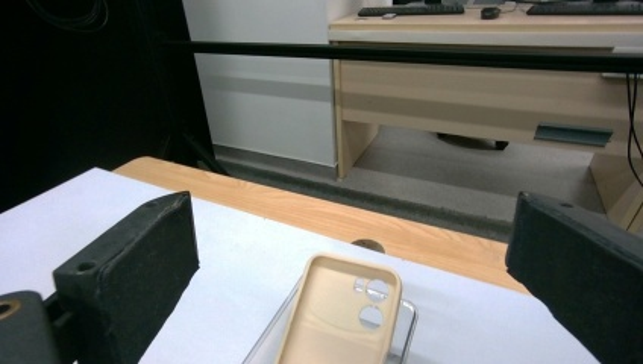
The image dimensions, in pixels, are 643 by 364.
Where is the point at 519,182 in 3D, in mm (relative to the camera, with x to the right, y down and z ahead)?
(969, 6, 1597)

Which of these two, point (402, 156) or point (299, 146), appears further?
point (402, 156)

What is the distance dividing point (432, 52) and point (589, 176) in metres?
1.270

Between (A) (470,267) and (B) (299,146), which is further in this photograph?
(B) (299,146)

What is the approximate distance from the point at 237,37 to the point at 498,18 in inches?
41.94

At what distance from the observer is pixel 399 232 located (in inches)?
18.13

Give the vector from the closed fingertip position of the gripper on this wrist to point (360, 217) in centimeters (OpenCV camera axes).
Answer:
(5.0, 4.8, 38.1)

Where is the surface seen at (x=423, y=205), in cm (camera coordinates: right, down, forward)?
(47.3, 11.0, 150.9)

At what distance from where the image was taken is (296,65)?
147.7cm

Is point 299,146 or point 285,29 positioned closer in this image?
point 285,29

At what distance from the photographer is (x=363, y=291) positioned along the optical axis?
266 mm

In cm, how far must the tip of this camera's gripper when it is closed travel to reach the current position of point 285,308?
17.8

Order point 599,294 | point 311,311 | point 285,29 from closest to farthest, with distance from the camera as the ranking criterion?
point 599,294
point 311,311
point 285,29

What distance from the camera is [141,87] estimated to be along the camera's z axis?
4.821ft

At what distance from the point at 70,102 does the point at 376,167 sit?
1404mm

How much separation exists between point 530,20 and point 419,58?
464mm

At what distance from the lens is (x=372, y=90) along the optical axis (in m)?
1.406

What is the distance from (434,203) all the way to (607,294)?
1.522m

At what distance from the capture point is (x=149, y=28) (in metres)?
1.341

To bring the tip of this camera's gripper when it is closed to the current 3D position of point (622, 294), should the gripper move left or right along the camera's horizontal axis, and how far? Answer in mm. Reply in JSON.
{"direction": "right", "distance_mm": 48}

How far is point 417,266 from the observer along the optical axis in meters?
0.378

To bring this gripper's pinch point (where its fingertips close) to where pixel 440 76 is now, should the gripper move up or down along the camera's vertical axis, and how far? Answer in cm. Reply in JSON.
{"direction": "up", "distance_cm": 40.5}

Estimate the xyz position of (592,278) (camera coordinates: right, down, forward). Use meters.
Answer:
(0.056, 0.020, 0.067)

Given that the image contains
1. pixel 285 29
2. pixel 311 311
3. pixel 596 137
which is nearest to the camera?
pixel 311 311

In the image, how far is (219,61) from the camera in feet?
5.440

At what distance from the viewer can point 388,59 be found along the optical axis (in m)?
0.984

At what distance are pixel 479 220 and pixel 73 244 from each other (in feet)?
4.553
